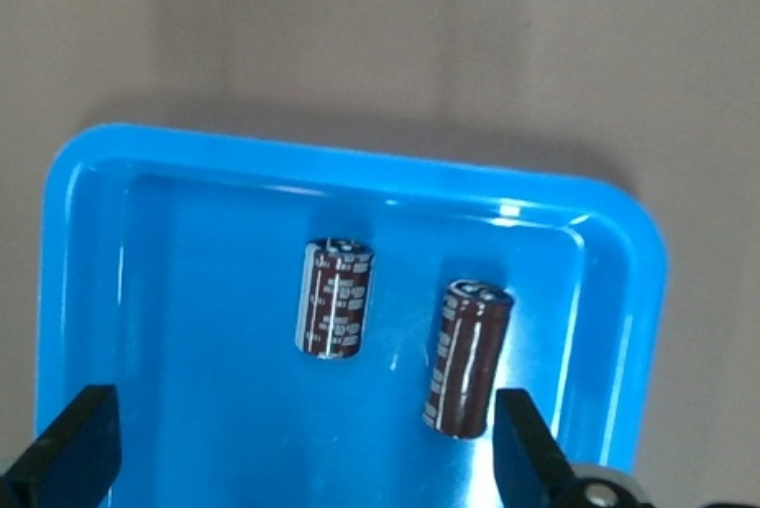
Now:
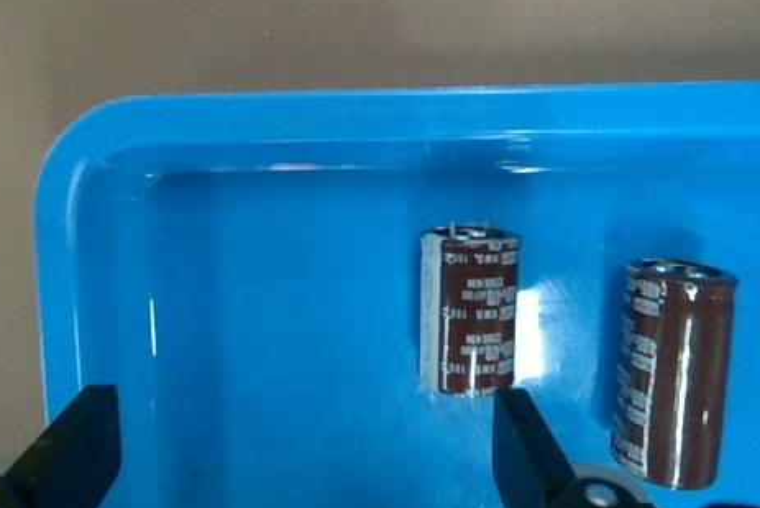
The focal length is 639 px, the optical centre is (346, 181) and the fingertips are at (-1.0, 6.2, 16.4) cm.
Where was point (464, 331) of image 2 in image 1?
[322, 313]
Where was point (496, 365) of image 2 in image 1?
[342, 339]
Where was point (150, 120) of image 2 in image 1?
[129, 142]
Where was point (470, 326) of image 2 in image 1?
[326, 310]
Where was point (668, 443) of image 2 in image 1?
[455, 407]
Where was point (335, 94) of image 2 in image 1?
[256, 142]
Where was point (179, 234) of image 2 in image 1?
[147, 217]
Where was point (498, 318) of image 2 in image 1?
[347, 307]
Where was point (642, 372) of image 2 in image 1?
[441, 357]
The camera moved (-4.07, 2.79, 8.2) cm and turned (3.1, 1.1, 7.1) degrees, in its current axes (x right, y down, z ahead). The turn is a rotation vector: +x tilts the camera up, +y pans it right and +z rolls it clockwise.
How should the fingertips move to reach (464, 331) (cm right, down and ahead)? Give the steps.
Match in image 1: (322, 313)
Lens distortion: small
Corrected for the turn = (322, 313) rotated by (-3.1, -1.1, -7.1) degrees = (328, 352)
Parallax in x = 328 − 464 = -136 px
Pixels from centre = 328 − 346 = -18 px
Depth = (focal length × move right − pixels from centre × move ahead) / parallax = (639 × (-4.07) − (-18) × 8.2) / (-136) = (-2600.73 − (-147.6)) / (-136) = -2453.13 / (-136) = 18.0 cm
Right of the camera = (x − centre x) × depth / focal length = (464 − 346) × 18.0 / 639 = 3.3 cm
Down from the camera = (y − centre y) × depth / focal length = (331 − 181) × 18.0 / 639 = 4.2 cm
From the fingertips = (right, down, depth) − fingertips = (3.3, 4.2, 18.0) − (-1.0, 6.2, 16.4) = (4.3, -2.0, 1.6) cm
Between the fingers? no
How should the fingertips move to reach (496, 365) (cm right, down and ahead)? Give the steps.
Match in image 1: (342, 339)
Lens distortion: small
Corrected for the turn = (342, 339) rotated by (-3.1, -1.1, -7.1) degrees = (352, 376)
Parallax in x = 352 − 496 = -144 px
Pixels from centre = 352 − 346 = 6 px
Depth = (focal length × move right − pixels from centre × move ahead) / parallax = (639 × (-4.07) − 6 × 8.2) / (-144) = (-2600.73 − 49.2) / (-144) = -2649.93 / (-144) = 18.4 cm
Right of the camera = (x − centre x) × depth / focal length = (496 − 346) × 18.4 / 639 = 4.3 cm
Down from the camera = (y − centre y) × depth / focal length = (365 − 181) × 18.4 / 639 = 5.3 cm
From the fingertips = (right, down, depth) − fingertips = (4.3, 5.3, 18.4) − (-1.0, 6.2, 16.4) = (5.3, -0.9, 2.0) cm
Between the fingers? no
